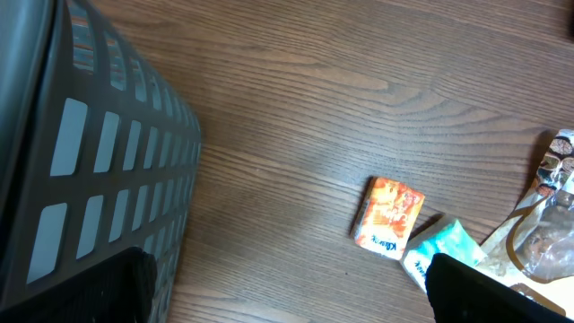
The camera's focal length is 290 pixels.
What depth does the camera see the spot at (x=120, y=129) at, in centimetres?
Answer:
13.7
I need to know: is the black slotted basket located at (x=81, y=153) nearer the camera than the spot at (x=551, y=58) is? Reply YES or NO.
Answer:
YES
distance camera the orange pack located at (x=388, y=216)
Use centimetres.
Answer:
30.4
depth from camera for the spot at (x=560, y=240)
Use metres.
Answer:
0.325
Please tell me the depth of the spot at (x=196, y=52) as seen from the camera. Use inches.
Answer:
13.3
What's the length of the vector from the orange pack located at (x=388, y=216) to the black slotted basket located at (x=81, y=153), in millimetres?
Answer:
274
